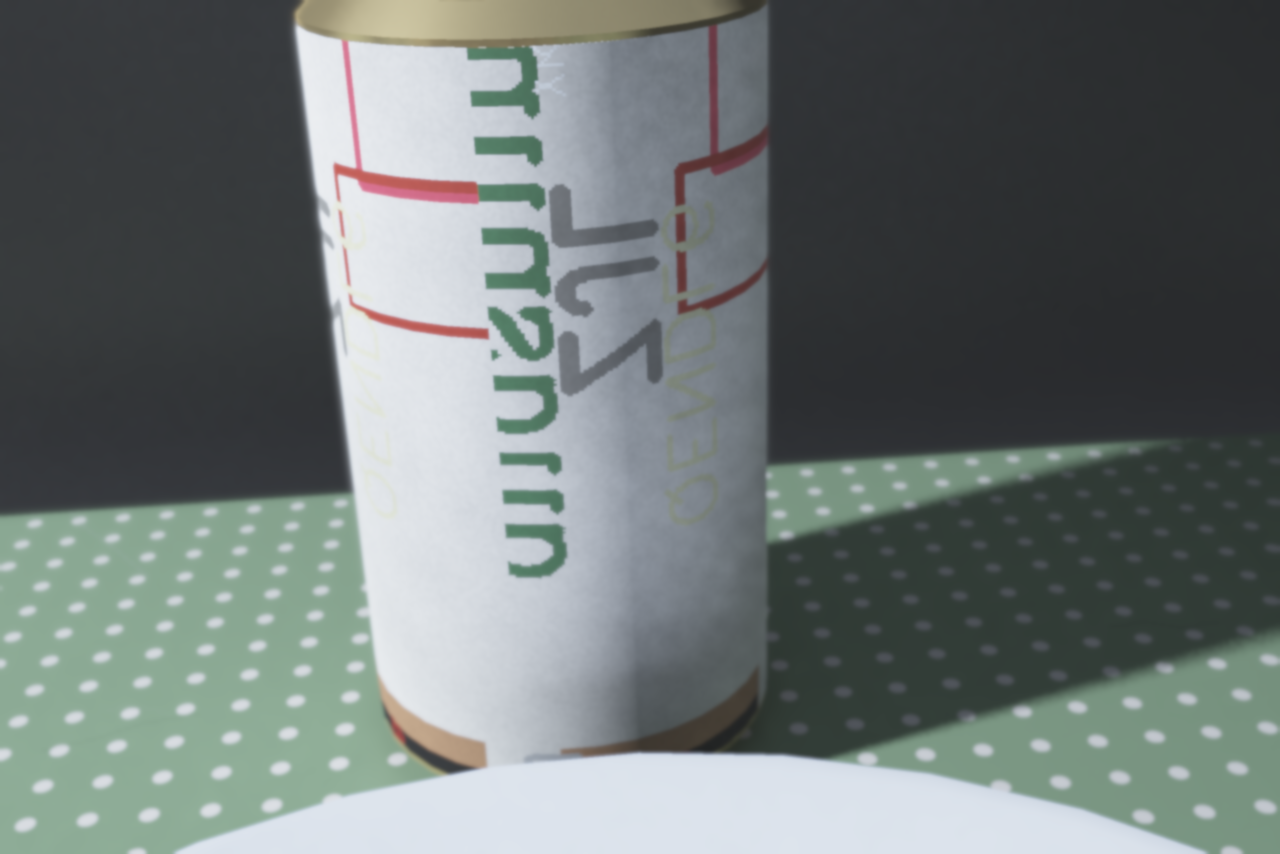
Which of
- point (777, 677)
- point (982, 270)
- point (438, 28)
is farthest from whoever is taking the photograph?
point (982, 270)

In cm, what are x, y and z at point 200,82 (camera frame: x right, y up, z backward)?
(-10.0, 7.8, -33.4)

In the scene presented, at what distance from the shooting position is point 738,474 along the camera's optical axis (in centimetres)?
21.9

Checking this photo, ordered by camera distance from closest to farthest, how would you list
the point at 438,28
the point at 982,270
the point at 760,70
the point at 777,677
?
the point at 438,28 → the point at 760,70 → the point at 777,677 → the point at 982,270

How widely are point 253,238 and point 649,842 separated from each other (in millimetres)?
207

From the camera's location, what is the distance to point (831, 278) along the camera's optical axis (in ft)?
1.201

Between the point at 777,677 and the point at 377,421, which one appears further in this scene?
the point at 777,677

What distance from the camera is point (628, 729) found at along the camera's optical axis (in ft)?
0.726

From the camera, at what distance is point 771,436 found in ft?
1.255

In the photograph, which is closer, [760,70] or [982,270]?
[760,70]

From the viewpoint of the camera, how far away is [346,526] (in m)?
0.318

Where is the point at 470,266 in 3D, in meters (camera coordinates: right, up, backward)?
(-0.022, 0.021, -0.191)

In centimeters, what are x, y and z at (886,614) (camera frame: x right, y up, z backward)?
(4.6, -3.5, -27.8)

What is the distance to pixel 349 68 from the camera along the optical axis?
18.8 centimetres

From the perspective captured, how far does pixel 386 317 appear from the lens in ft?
0.658

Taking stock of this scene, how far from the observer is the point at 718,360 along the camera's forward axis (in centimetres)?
20.7

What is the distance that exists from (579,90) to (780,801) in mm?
96

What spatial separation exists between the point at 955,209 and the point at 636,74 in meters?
0.195

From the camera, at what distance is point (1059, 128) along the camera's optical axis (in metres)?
0.355

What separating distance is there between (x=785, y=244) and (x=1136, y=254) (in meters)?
0.089

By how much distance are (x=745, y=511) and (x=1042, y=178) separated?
176 mm

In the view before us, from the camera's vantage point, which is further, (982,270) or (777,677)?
(982,270)

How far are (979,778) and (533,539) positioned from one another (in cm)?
8.3
